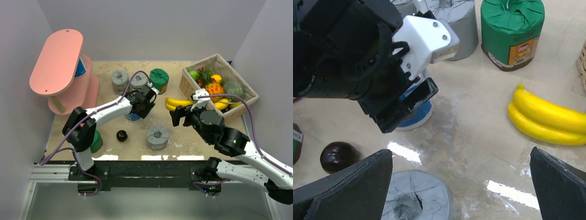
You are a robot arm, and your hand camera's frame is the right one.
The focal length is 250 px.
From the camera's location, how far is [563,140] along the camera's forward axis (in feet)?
1.269

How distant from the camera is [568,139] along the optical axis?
15.08 inches

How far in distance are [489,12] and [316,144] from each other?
425 mm

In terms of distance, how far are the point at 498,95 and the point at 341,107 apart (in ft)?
1.100

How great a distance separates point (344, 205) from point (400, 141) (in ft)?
1.291

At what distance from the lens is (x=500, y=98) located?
0.481m

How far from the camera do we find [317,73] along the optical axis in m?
0.224

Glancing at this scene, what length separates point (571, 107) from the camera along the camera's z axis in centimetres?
44.0

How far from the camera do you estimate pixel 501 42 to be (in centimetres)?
44.0

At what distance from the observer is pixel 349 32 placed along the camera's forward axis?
21.0 centimetres

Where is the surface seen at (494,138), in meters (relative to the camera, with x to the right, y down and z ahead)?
(0.101, 0.052, 0.445)

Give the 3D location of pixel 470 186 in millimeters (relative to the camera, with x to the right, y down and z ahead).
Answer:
(53, 130, 415)

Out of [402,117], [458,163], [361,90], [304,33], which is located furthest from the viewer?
[458,163]

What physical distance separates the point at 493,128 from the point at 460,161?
88 mm

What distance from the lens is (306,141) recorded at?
532 mm

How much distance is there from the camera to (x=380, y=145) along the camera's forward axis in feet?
1.606

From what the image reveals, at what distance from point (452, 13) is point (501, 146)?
0.840ft

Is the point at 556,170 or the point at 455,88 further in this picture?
the point at 455,88

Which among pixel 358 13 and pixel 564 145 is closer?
pixel 358 13

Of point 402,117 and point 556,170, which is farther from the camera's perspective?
point 402,117

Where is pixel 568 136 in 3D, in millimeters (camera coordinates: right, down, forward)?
(209, 43, 383)

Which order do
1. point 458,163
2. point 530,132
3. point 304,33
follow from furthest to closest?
point 458,163
point 530,132
point 304,33

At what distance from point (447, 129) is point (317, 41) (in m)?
0.303
